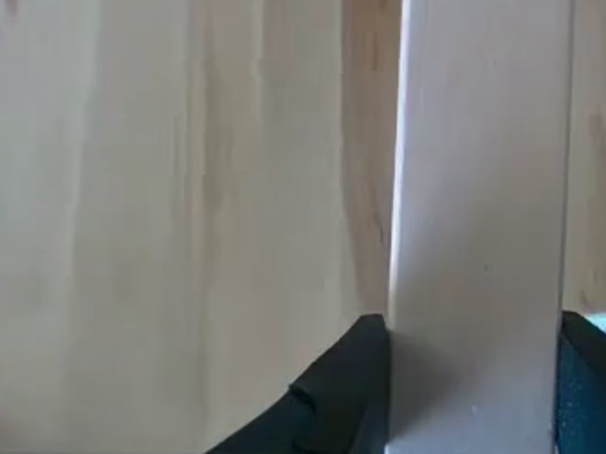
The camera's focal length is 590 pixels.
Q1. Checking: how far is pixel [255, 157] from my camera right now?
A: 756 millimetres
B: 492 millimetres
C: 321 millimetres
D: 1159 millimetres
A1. C: 321 millimetres

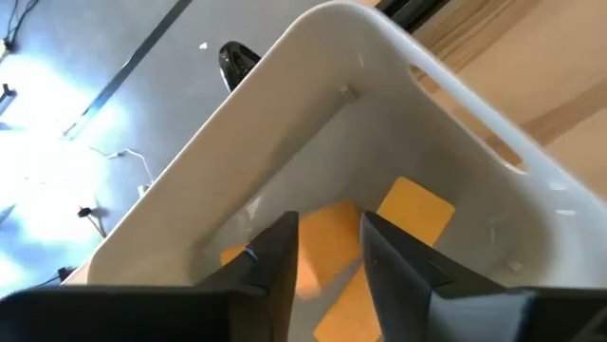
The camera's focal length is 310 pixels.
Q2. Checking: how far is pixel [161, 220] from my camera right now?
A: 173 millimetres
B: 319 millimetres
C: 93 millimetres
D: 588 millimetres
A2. A: 173 millimetres

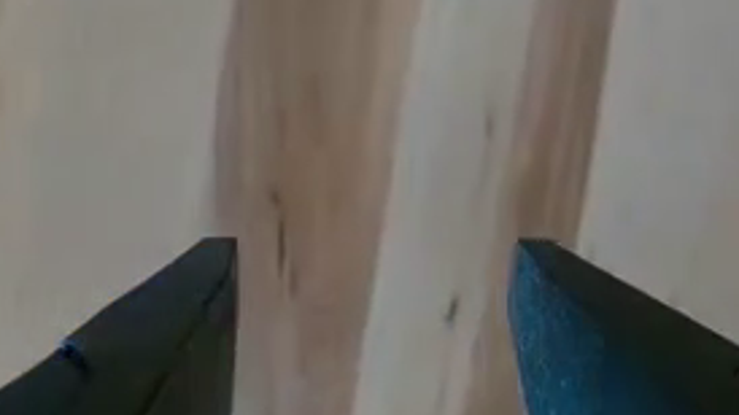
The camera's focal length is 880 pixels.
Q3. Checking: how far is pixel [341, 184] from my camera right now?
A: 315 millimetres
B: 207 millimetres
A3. B: 207 millimetres

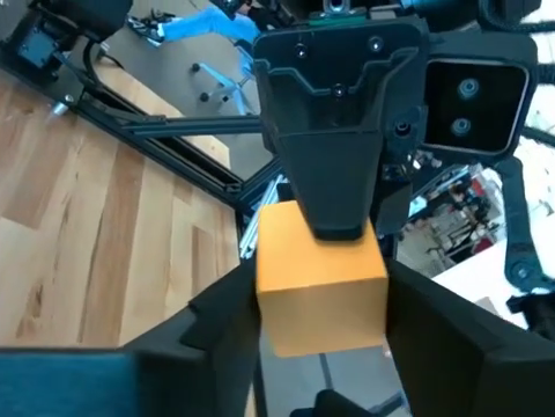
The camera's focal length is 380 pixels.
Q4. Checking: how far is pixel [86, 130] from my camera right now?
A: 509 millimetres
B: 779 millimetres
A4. A: 509 millimetres

